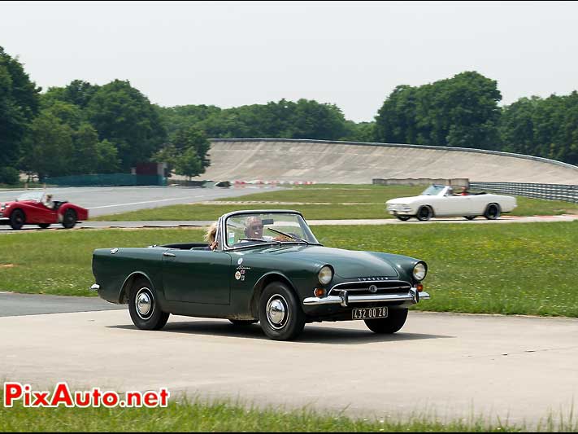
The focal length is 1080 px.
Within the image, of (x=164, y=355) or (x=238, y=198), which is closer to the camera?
(x=164, y=355)

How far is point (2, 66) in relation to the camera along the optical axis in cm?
845

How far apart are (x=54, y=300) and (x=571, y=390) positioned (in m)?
11.2

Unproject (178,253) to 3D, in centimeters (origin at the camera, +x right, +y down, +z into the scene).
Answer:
(-139, 46, 1353)

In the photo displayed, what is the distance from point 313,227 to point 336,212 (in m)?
17.7

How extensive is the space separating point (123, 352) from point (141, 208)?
158 feet

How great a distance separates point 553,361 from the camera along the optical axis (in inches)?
398

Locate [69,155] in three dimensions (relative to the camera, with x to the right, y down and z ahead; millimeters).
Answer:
(-10052, -2829, 49384)

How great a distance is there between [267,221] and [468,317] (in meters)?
3.37

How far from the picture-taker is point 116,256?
14207mm

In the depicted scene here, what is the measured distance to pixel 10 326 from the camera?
44.0 feet

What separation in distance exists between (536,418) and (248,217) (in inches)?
275

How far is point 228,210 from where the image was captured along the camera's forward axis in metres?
54.9

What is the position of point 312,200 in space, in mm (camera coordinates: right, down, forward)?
(1579, -1089, 72391)

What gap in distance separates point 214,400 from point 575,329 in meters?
6.57

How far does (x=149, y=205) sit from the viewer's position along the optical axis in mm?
63182

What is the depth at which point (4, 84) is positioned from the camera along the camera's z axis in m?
9.07

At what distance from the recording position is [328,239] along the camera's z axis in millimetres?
28682

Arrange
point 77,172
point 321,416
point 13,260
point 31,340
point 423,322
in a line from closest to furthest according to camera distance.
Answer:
1. point 321,416
2. point 31,340
3. point 423,322
4. point 13,260
5. point 77,172

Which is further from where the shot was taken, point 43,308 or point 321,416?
point 43,308

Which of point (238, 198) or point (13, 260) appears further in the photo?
point (238, 198)

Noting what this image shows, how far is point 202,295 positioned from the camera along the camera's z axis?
43.2ft

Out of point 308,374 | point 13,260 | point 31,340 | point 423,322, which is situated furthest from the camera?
point 13,260
